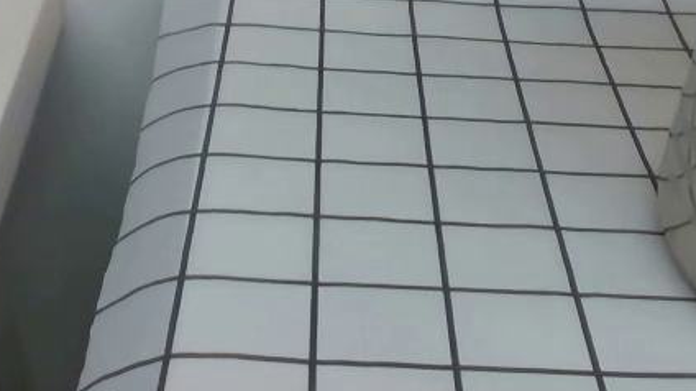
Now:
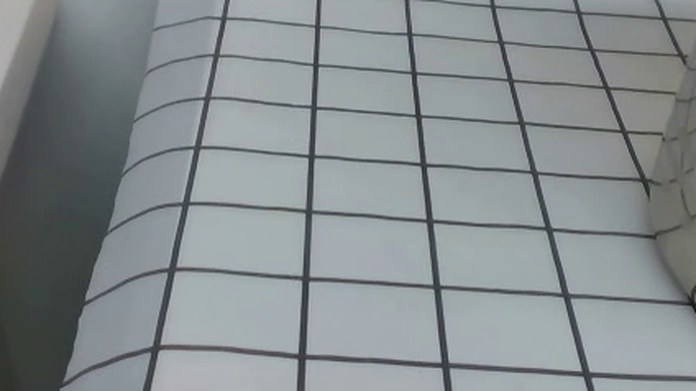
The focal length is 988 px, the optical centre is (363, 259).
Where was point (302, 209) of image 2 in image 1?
[310, 214]
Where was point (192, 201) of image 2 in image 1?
[200, 208]
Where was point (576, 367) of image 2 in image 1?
[587, 366]
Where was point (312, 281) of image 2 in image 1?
[321, 286]
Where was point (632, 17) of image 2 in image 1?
[637, 12]
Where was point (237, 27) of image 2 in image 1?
[241, 33]
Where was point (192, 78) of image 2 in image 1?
[198, 85]
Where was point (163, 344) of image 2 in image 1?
[174, 352]
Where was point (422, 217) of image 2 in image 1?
[430, 219]
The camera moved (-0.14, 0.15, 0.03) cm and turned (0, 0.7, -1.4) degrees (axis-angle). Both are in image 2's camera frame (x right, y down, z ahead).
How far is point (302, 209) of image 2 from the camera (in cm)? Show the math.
Same point in image 1: (310, 214)
Lens distortion: small
Corrected for the turn = (310, 214) rotated by (0, -0.7, 1.4) degrees = (299, 213)
Shift in y = 213 - 209 = 4 px, too small to triangulate
Depth ≈ 40.2 cm
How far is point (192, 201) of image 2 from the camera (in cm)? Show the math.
Same point in image 1: (200, 208)
Lens distortion: small
Corrected for the turn = (200, 208) rotated by (0, -0.7, 1.4) degrees = (189, 204)
Shift in x = 189 - 192 = -3 px, too small to triangulate
Depth ≈ 40.0 cm
